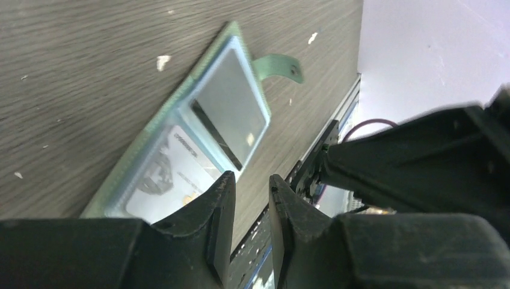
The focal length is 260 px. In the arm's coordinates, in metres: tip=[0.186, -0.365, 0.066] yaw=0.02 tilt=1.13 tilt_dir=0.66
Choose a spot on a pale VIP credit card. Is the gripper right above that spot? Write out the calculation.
Pale VIP credit card: pixel (181, 174)
Going straight down, the gripper lands at: (196, 164)
Offset right in the image ≈ -0.014 m
Offset up in the image ≈ -0.002 m
Image right, in the arm's axes = (cos(yaw), sin(yaw)) = (cos(0.02), sin(0.02)) = (1.000, 0.020)
Image up, in the arm's axes = (-sin(yaw), cos(yaw)) = (-0.020, 1.000)
Move = offset right * image right + offset up * image up = -0.014 * (1.000, 0.020) + (-0.002) * (-0.020, 1.000) = (-0.014, -0.002) m
Goal = tip + move = (0.186, -0.365) + (-0.014, -0.002) = (0.172, -0.367) m
Distance to move = sqrt((-0.014)^2 + (-0.002)^2) = 0.014 m
Lined up (within 0.02 m)? 0.014 < 0.02, so yes
